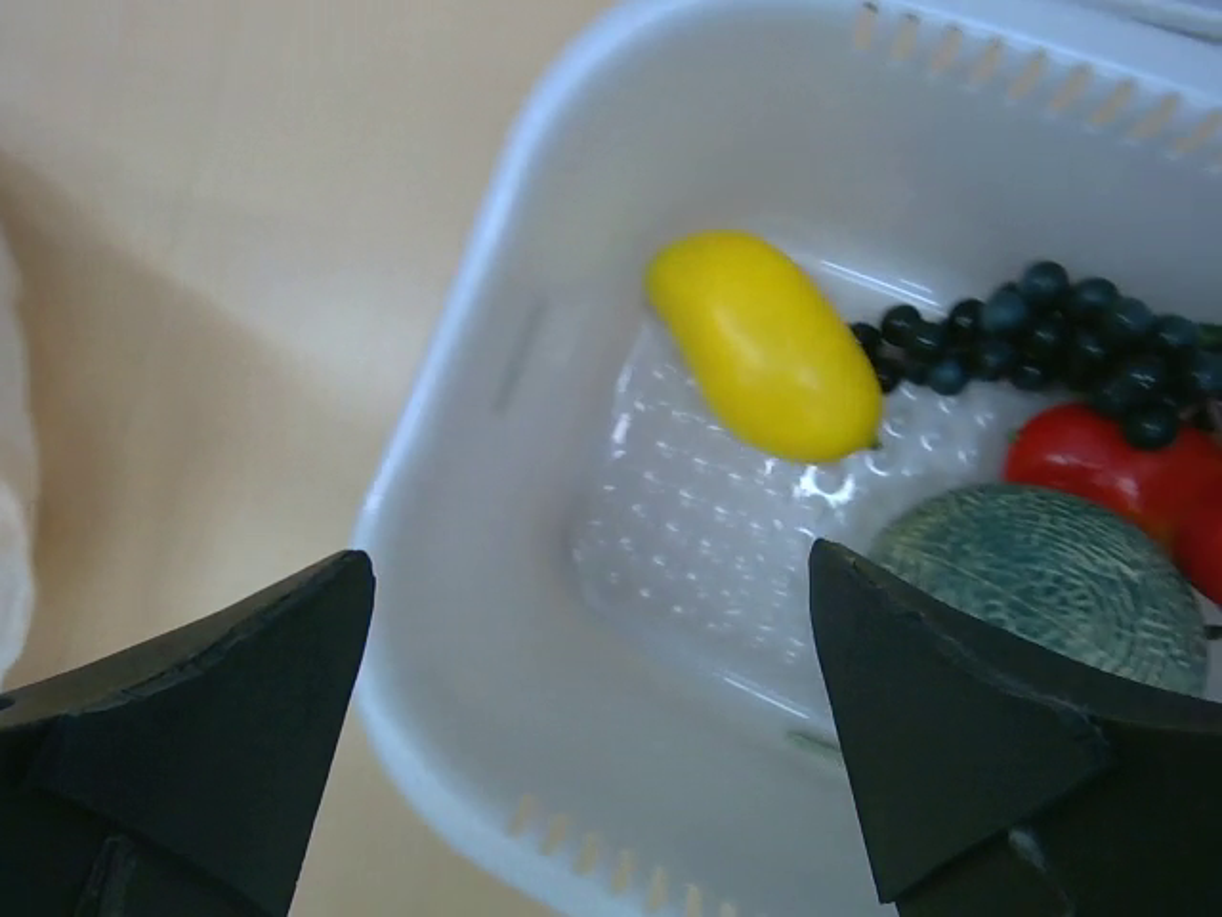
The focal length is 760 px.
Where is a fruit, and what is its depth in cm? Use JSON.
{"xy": [783, 371], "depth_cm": 29.7}
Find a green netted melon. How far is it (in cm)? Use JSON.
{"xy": [1037, 562], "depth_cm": 24.1}
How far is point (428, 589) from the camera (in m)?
0.26
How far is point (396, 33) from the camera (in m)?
0.38
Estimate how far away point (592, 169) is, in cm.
25.1
